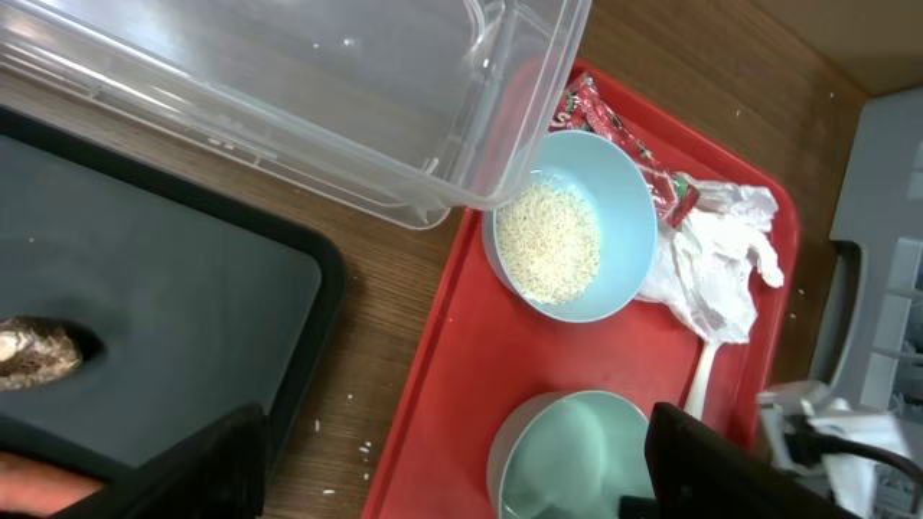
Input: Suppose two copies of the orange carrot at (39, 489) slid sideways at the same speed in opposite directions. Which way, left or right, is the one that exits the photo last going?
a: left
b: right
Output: b
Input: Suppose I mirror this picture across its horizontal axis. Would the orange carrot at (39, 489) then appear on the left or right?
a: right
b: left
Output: b
